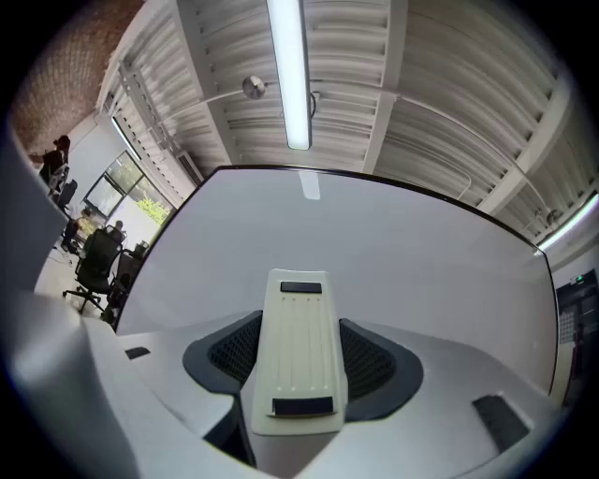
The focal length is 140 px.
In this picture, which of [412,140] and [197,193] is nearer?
[197,193]

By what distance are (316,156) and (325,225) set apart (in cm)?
156.5

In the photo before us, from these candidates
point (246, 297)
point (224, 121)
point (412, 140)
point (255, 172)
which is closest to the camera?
point (246, 297)

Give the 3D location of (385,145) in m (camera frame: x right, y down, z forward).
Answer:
(0.804, -0.899, 1.088)

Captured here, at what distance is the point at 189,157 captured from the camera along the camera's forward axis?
5.833 ft

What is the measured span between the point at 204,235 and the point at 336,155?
157.0cm

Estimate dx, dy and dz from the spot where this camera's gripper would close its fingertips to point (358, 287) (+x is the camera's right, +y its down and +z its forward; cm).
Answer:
(7.9, 0.7, 5.6)

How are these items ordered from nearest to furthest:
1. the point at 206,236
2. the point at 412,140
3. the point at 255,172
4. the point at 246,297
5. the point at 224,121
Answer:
the point at 246,297 < the point at 206,236 < the point at 255,172 < the point at 412,140 < the point at 224,121

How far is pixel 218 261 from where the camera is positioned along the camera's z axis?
20.4cm

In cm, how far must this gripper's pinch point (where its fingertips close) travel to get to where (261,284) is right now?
8.4

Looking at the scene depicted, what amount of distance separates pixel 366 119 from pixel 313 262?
4.820 ft

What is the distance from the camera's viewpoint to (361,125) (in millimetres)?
1037

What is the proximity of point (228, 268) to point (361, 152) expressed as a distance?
5.248 ft

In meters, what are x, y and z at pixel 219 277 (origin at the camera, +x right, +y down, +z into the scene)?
(-0.121, 0.057, 0.189)

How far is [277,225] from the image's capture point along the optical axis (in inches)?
8.97

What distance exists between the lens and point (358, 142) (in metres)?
1.185

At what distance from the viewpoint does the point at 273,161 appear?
1710mm

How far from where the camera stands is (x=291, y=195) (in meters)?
0.263

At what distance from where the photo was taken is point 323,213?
23.2cm

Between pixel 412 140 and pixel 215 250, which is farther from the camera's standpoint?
pixel 412 140

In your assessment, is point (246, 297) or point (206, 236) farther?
point (206, 236)

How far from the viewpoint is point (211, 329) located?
5.95 inches

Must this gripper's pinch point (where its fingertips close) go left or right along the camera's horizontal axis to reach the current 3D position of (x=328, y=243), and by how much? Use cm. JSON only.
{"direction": "right", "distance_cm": 4.7}

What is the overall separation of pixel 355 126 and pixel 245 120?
3.937ft

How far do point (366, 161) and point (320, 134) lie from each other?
537mm

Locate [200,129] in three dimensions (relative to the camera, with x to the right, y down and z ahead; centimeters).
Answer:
(-136.7, -150.0, 139.4)

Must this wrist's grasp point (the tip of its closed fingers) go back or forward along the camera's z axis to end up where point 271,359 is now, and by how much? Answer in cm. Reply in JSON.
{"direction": "back", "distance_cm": 3.8}
